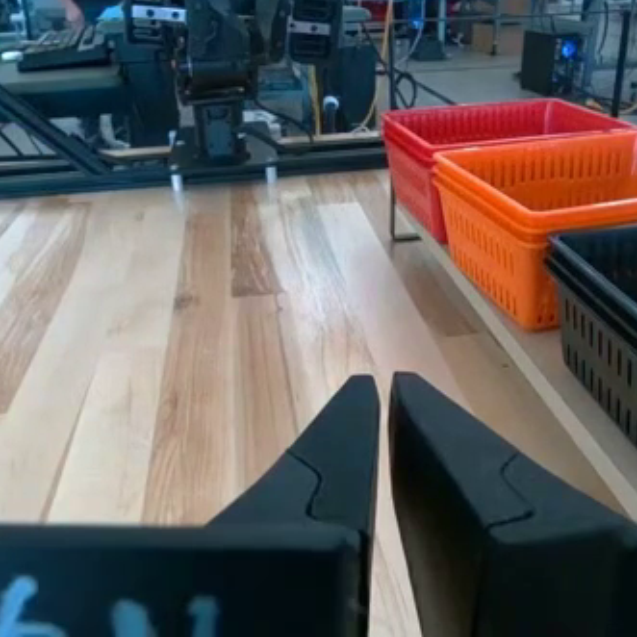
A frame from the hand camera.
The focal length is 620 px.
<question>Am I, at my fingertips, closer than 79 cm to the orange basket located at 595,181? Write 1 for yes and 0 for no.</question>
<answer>1</answer>
